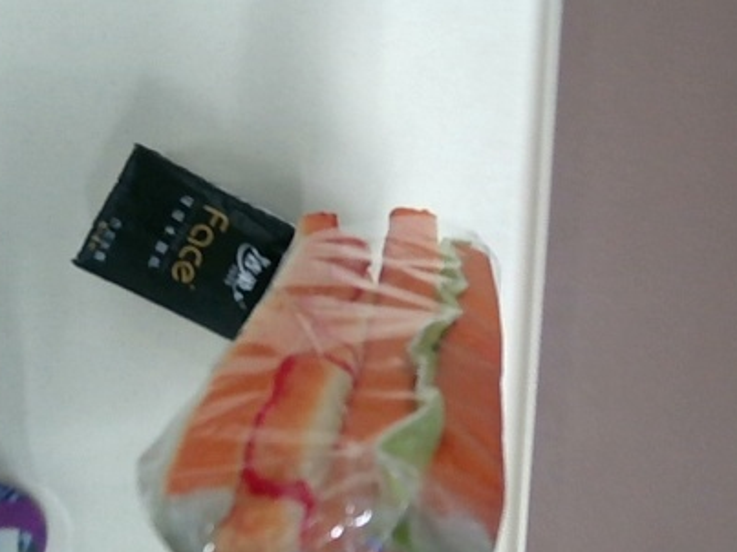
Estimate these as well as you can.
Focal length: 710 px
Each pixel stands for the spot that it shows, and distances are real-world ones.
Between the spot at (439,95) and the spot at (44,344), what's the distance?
Approx. 201 mm.
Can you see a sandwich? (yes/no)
Yes.
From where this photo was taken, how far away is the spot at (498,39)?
Approx. 310 mm.
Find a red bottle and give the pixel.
No red bottle in view.
